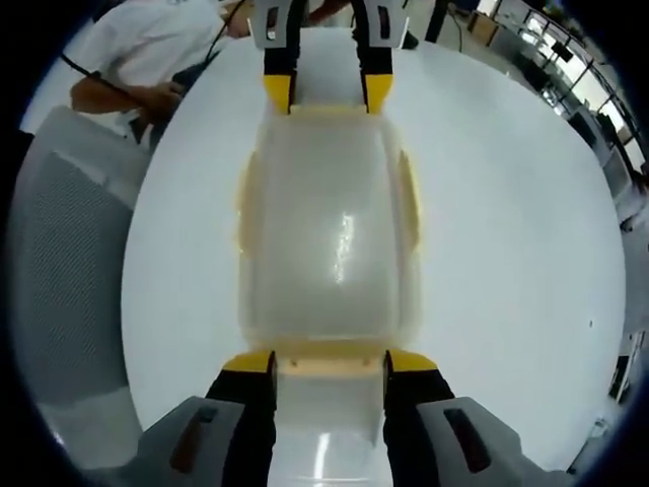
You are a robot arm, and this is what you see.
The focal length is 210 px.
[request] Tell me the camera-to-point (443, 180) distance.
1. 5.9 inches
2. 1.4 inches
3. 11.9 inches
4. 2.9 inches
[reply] 1
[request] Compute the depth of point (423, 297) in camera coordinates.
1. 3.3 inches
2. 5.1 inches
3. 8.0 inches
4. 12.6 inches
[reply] 2
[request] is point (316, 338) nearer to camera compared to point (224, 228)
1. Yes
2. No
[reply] 1
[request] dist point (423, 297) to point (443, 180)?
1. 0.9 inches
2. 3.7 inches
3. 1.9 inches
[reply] 2
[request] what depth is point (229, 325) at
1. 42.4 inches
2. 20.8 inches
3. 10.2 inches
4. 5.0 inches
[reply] 4
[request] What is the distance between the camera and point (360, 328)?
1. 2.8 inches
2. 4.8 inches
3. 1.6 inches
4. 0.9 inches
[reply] 2
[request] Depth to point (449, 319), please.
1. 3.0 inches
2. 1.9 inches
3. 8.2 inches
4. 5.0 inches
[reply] 4
